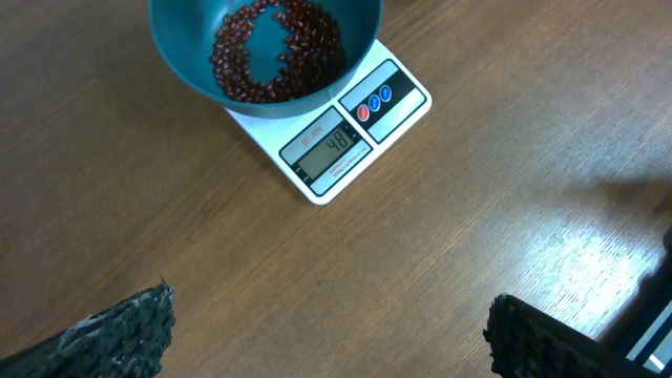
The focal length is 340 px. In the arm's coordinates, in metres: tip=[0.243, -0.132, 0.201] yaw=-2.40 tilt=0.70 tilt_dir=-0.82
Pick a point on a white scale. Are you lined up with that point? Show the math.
White scale: pixel (357, 137)
Going straight down, the gripper lands at: (336, 285)
Error right in the picture ≈ 0.018 m
Error up in the picture ≈ 0.133 m
Picture right, in the arm's axes = (cos(yaw), sin(yaw)) = (cos(-2.40), sin(-2.40)) = (-0.737, -0.675)
Picture up, in the arm's axes = (-sin(yaw), cos(yaw)) = (0.675, -0.737)
Move = error right * picture right + error up * picture up = 0.018 * (-0.737, -0.675) + 0.133 * (0.675, -0.737) = (0.077, -0.110) m
Target = tip + move = (0.243, -0.132) + (0.077, -0.110) = (0.320, -0.242) m
Length of the move = sqrt(0.077^2 + (-0.110)^2) = 0.134 m
Lined up (within 0.02 m)? 0.134 >= 0.02, so no
